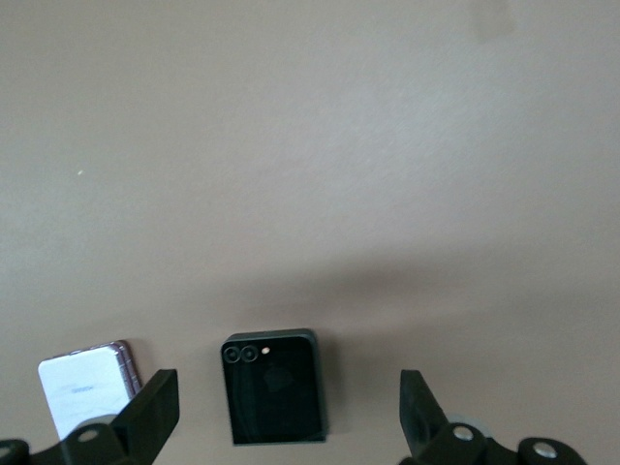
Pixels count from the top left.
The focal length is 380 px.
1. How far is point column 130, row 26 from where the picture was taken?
approx. 27.9cm
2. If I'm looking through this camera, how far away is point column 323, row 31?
approx. 26.2cm
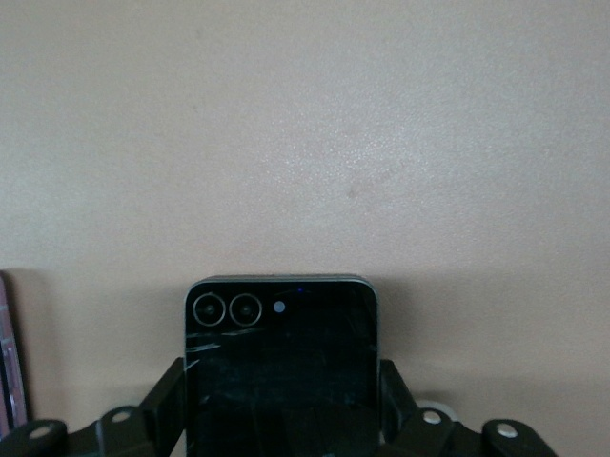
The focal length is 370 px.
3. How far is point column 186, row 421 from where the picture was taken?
approx. 13.6cm
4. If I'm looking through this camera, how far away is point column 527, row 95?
approx. 14.2cm
